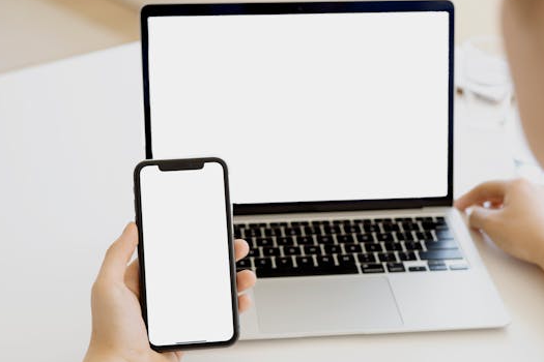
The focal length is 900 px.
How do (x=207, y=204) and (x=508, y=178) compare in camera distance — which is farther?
(x=508, y=178)

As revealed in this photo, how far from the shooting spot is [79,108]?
1.33 m

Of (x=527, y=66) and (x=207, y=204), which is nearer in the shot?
(x=527, y=66)

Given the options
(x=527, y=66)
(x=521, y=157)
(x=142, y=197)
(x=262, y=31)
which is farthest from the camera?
(x=521, y=157)

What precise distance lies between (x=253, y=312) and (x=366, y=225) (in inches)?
8.0

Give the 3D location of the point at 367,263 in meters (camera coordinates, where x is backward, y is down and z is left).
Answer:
(-1.00, 0.09, -0.11)

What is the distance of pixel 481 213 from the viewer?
41.8 inches

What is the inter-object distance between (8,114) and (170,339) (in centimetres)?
58

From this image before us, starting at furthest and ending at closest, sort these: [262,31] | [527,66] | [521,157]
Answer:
[521,157]
[262,31]
[527,66]

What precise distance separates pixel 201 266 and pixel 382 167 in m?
0.31

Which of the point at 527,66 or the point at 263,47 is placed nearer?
the point at 527,66

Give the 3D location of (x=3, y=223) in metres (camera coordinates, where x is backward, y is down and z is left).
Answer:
(-1.08, 0.05, 0.32)

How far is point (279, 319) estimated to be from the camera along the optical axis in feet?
3.01

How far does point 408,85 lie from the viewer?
1.08 meters

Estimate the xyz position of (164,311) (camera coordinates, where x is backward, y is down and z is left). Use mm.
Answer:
(-867, 125, 103)

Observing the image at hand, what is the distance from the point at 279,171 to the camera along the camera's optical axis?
3.53 ft

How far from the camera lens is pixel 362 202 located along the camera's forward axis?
3.54ft

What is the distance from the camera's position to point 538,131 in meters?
0.47

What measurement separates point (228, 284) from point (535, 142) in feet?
1.47

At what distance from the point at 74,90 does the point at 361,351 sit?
688 millimetres

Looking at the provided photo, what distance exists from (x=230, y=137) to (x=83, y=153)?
0.83 ft

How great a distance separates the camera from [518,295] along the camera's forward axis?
974 mm

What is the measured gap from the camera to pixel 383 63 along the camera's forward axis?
3.54ft
